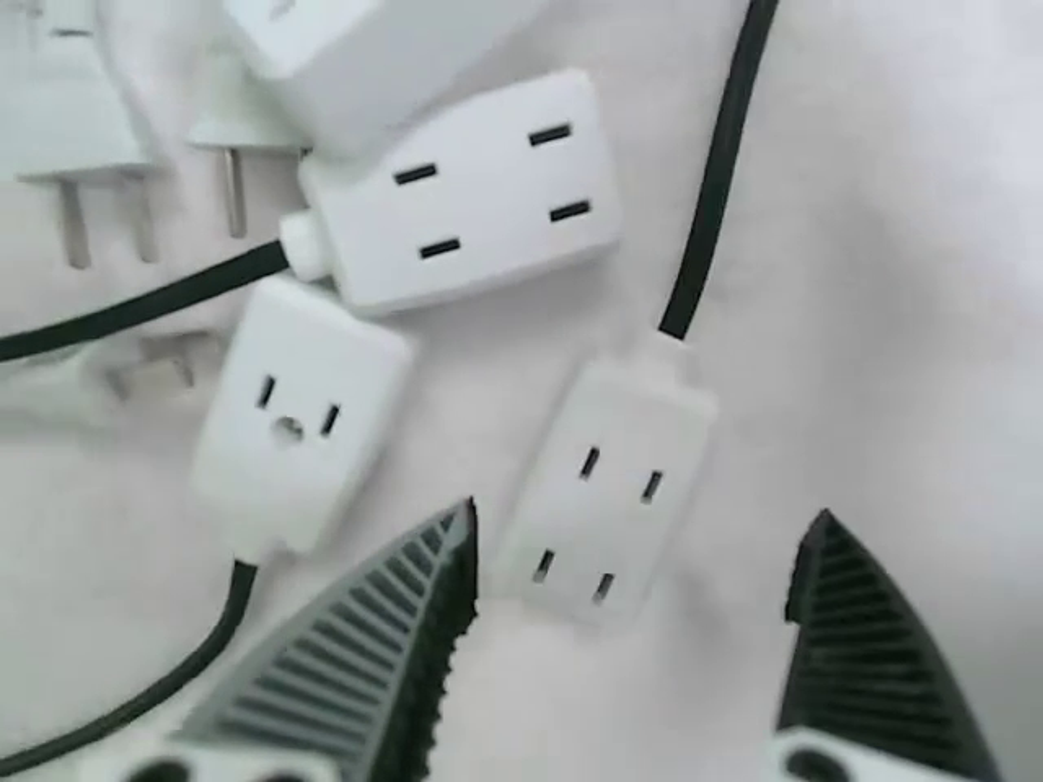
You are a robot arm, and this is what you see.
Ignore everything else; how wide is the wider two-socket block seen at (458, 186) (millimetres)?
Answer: Something like 31 millimetres.
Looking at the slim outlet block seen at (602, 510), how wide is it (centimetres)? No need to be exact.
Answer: Maybe 3 centimetres.
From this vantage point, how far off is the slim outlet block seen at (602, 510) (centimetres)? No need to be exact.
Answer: Roughly 16 centimetres.
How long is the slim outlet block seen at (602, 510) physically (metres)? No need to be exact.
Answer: I'd guess 0.07 metres.
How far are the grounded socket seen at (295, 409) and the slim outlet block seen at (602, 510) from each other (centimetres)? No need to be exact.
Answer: I get 7 centimetres.
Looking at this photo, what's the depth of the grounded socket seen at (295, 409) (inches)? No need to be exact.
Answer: Roughly 6 inches.
